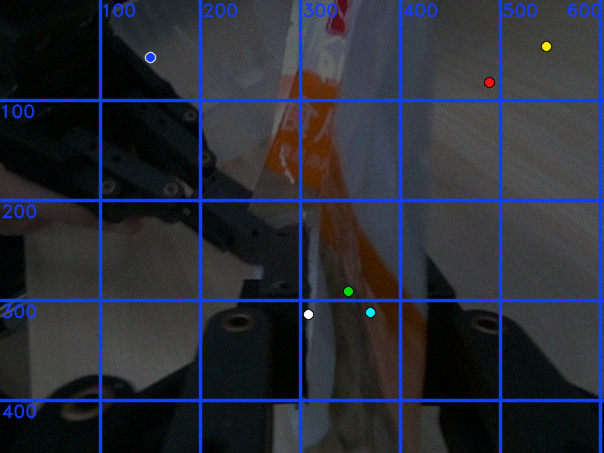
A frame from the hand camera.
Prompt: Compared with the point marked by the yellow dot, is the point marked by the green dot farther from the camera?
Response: No

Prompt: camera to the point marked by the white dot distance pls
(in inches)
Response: 3.0

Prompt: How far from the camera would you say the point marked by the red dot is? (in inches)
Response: 11.8

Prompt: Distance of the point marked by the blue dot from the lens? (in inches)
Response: 14.2

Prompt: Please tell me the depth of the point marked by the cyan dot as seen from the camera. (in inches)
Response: 2.7

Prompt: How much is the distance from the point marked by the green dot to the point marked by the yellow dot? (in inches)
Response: 12.9

